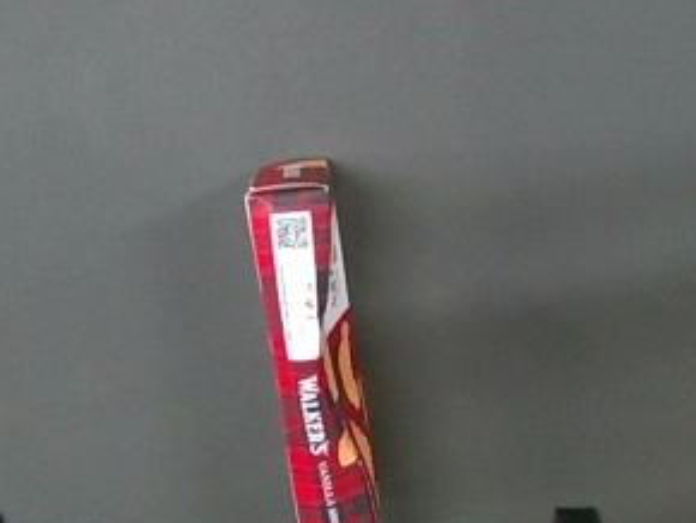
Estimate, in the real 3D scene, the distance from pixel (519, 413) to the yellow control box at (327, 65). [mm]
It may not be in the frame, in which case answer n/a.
n/a

